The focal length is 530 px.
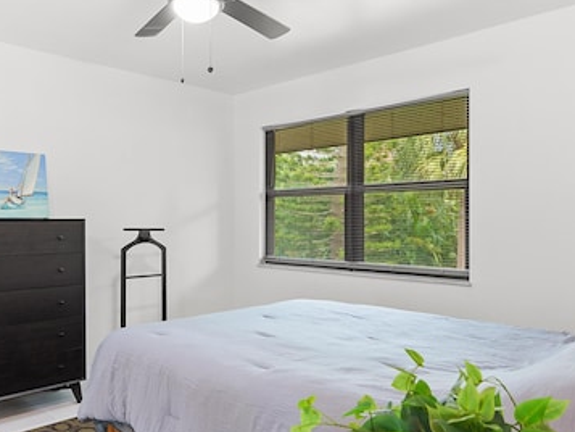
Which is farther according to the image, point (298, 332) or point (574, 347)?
point (298, 332)

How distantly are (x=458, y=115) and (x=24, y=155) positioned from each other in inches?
122

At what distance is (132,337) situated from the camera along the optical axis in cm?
239

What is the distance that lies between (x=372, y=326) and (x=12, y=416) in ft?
7.52

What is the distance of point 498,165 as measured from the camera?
3593 mm

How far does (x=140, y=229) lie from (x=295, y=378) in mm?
2546

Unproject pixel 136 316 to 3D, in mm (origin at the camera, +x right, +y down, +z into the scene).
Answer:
(-1272, 841, 4296)

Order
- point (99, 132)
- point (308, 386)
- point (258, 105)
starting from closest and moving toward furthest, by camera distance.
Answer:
point (308, 386) → point (99, 132) → point (258, 105)

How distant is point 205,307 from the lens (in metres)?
4.93

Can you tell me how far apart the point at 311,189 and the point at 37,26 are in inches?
103

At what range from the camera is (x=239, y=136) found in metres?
5.16

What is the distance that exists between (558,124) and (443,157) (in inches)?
31.0

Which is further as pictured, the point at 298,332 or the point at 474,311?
the point at 474,311

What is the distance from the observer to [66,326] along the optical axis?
3373 mm

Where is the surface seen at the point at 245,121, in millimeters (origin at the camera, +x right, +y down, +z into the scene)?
(-424, -924, 5106)

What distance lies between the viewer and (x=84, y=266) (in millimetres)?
3550

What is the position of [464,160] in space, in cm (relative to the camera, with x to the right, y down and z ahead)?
(120, -39, 387)

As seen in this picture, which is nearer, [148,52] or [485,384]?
[485,384]

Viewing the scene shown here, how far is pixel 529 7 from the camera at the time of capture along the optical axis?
3.26m

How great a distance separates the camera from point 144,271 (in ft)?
14.4

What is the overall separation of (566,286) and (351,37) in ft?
6.62

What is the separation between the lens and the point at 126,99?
4236 mm

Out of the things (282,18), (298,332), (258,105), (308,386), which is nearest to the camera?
(308,386)
